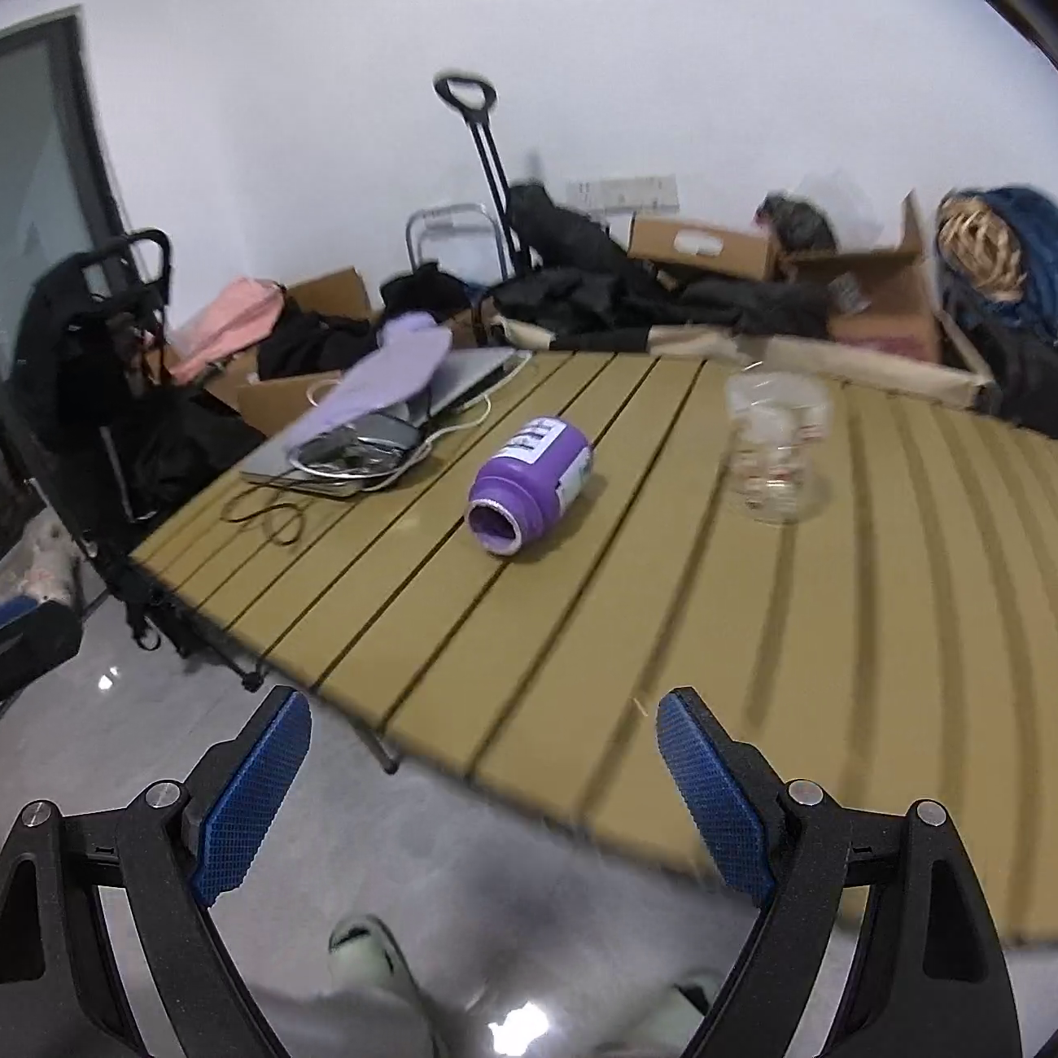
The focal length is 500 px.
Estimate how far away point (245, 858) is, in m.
0.074
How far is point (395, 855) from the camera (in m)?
0.647
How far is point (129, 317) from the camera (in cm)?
86.3
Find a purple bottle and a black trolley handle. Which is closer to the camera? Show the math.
Purple bottle: at (529, 485), depth: about 31.5 cm
Black trolley handle: at (484, 155), depth: about 73.9 cm
Depths: 31.5 < 73.9
Answer: purple bottle
